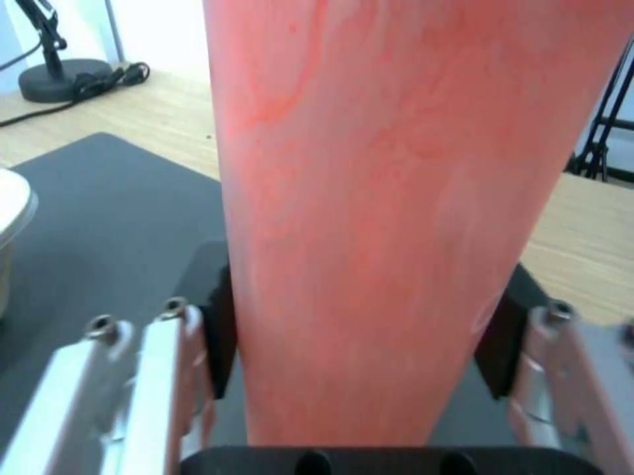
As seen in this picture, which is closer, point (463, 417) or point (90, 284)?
point (463, 417)

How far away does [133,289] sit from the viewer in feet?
0.838

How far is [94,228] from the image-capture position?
0.308 metres

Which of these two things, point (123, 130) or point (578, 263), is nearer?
point (578, 263)

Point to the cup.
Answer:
[396, 198]

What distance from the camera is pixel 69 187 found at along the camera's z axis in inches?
14.04

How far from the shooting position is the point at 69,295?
25.1 centimetres

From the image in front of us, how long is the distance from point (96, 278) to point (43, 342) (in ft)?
0.170

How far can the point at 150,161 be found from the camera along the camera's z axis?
0.399 m

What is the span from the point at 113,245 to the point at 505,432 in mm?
324

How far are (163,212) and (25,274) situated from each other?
4.55 inches

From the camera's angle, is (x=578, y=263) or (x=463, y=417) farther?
(x=578, y=263)

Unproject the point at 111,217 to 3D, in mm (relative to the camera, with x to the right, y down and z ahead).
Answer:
(-209, -15, 322)

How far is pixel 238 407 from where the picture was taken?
190 millimetres

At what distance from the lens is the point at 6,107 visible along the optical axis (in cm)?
51.1

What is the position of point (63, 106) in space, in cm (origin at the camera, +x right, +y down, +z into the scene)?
(-41.3, -16.0, 51.2)

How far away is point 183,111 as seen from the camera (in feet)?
1.675

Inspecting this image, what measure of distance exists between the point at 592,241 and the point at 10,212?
46.8cm
